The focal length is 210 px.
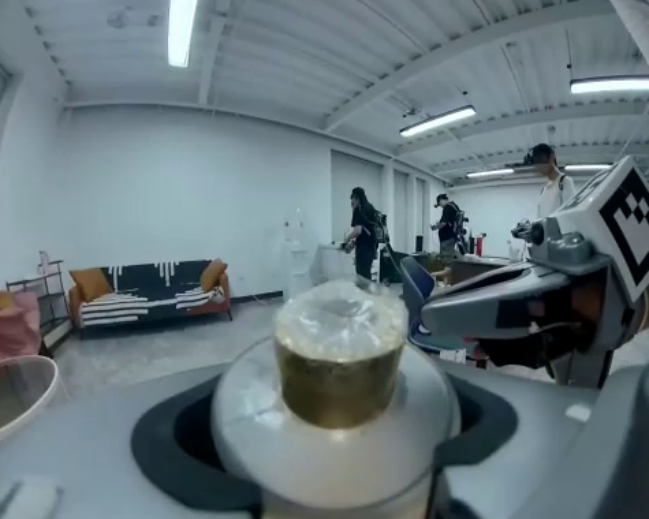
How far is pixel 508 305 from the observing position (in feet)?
0.319

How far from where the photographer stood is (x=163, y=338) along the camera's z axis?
167.8 cm

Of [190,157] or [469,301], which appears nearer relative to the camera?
[469,301]

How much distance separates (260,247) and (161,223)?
54.42 inches

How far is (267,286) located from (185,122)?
8.705ft

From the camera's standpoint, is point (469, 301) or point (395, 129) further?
point (395, 129)

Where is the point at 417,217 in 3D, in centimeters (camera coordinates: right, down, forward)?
(260.9, -118.4, 540.7)

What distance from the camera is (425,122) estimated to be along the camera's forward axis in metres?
2.491

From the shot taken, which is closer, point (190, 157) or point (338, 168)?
point (190, 157)

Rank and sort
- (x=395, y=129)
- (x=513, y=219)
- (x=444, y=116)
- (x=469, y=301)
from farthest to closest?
(x=513, y=219)
(x=395, y=129)
(x=444, y=116)
(x=469, y=301)

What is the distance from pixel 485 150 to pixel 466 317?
568.8 centimetres

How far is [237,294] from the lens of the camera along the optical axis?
2861 mm

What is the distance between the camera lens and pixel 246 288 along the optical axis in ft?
9.634

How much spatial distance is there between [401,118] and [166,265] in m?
4.186

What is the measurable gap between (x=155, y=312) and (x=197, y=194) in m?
1.571

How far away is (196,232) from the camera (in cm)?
248.5

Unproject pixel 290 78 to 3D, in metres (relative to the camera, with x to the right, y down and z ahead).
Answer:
(-0.447, -2.279, 2.084)

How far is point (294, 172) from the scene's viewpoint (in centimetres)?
318.6

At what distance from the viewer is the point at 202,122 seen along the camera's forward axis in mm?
2323

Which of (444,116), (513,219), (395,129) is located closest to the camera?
(444,116)

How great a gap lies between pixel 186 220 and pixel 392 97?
332.3 cm

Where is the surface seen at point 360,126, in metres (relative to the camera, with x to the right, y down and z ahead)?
(0.637, -2.455, 3.361)

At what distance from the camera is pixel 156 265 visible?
2.172 metres
